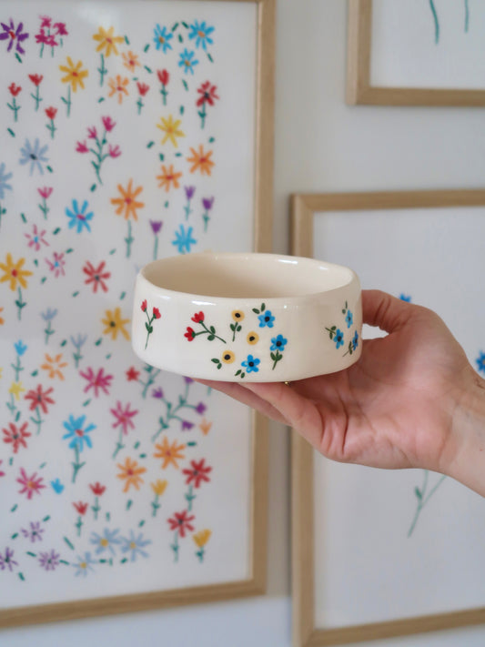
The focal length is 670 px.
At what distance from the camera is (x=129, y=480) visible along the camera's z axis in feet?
2.64

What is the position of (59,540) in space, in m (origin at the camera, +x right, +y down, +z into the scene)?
(-0.22, 0.26, 0.80)

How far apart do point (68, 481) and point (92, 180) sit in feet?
1.14

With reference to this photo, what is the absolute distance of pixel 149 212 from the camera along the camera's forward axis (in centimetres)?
76

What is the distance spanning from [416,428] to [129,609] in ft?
1.41

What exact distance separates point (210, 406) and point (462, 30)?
538mm

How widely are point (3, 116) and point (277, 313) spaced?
41 centimetres

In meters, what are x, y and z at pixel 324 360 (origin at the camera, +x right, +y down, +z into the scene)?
(0.06, 0.03, 0.51)

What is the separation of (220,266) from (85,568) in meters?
0.42

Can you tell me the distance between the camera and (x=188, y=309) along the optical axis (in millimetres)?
495

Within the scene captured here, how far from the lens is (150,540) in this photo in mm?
825

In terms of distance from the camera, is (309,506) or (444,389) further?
(309,506)

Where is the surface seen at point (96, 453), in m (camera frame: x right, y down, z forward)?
(-0.17, 0.15, 0.79)

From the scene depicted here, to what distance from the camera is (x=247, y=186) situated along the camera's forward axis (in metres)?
0.78

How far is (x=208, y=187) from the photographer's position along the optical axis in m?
0.77

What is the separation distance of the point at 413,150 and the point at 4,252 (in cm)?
50

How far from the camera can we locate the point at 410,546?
0.89 meters

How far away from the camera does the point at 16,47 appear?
2.28 ft

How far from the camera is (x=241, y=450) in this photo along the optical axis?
83cm
